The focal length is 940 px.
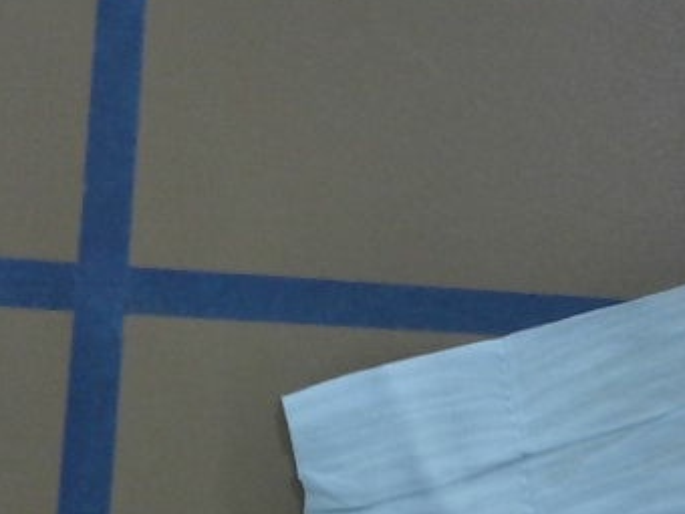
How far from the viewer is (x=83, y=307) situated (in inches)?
7.35

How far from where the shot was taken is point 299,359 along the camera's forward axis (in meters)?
0.19

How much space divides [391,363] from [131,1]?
0.09 meters

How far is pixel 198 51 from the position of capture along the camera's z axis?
0.20 metres

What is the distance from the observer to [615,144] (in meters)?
0.22

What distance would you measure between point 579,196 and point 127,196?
0.10 metres

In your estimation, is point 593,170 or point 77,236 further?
point 593,170

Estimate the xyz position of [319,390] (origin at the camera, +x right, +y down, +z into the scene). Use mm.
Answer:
(-5, 27, 192)

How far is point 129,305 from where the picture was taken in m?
0.19

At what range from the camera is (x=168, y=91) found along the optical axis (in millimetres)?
199

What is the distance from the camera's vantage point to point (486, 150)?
210mm

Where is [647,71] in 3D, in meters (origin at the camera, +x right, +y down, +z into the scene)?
(0.071, -0.043, 0.222)

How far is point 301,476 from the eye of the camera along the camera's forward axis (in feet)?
0.62

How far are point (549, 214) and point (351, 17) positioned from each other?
0.201ft

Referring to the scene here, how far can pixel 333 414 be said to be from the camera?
191 mm

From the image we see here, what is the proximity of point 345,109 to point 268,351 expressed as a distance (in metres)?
0.06

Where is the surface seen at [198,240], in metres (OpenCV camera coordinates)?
(-0.030, -0.003, 0.194)

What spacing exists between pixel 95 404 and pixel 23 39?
0.248ft

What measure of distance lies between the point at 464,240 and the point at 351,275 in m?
0.03

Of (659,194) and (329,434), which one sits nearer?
(329,434)
